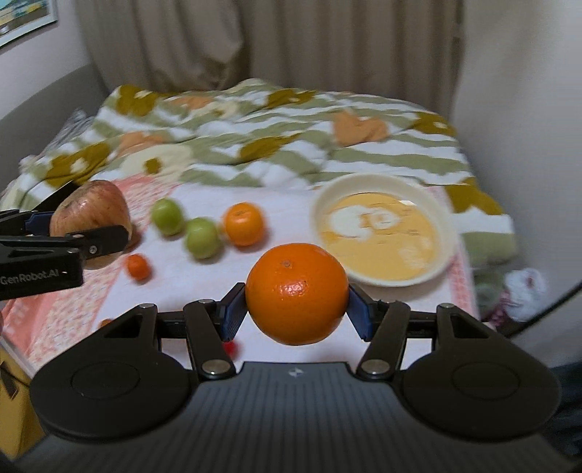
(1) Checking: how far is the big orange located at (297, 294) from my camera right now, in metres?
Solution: 0.112 m.
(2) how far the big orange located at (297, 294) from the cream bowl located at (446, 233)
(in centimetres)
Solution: 29.4 cm.
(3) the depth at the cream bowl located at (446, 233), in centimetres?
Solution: 32.5 cm.
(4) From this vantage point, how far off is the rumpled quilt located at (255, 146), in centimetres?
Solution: 84.5 cm.
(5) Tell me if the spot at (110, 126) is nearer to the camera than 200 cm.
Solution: Yep.
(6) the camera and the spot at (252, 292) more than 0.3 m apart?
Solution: Nope.
